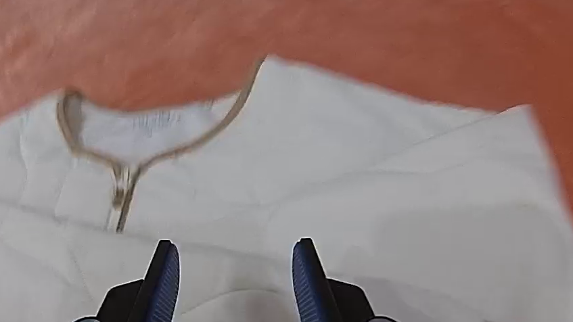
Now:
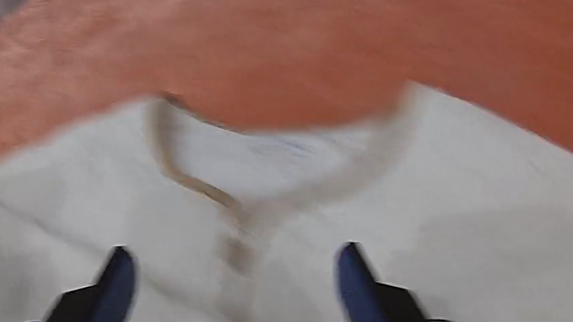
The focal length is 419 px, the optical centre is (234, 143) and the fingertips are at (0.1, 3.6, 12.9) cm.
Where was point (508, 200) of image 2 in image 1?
[337, 135]
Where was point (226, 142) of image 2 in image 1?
[119, 120]
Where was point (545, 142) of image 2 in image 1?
[378, 89]
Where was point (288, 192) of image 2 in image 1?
[163, 152]
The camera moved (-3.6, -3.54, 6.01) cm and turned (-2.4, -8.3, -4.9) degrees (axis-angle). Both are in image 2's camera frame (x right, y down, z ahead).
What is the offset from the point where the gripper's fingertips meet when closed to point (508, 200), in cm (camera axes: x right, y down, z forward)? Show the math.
Same point in image 1: (337, 135)
Lens distortion: too large to triangulate
Depth by eye ≈ 17.2 cm
Right of the camera ≈ 13.4 cm
Down from the camera ≈ 2.8 cm
From the fingertips = (right, down, depth) - fingertips = (13.4, 2.8, 17.2) - (0.1, 3.6, 12.9) = (13.3, -0.8, 4.3) cm
If I closed now, would that point be between the fingertips? no
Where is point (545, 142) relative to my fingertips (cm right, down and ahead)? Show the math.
Same point in image 1: (378, 89)
Lens distortion: too large to triangulate
Depth by eye ≈ 18.9 cm
Right of the camera ≈ 17.6 cm
Down from the camera ≈ 0.0 cm
From the fingertips = (right, down, depth) - fingertips = (17.6, 0.0, 18.9) - (0.1, 3.6, 12.9) = (17.5, -3.6, 6.0) cm
If I closed now, would that point be between the fingertips? no
